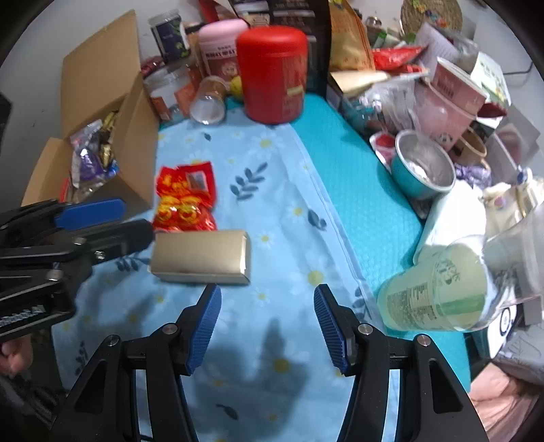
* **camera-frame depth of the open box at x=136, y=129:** 22.9 centimetres
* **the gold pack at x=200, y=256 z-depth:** 18.6 centimetres
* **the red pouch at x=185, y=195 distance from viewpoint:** 23.3 centimetres
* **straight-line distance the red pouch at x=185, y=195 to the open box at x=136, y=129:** 13.7 centimetres
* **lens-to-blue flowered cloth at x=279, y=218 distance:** 23.4 centimetres
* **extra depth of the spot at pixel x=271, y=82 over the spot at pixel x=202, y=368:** 5.9 centimetres
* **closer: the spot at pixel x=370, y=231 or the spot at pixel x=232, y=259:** the spot at pixel x=232, y=259
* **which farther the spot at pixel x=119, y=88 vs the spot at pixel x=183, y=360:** the spot at pixel x=119, y=88
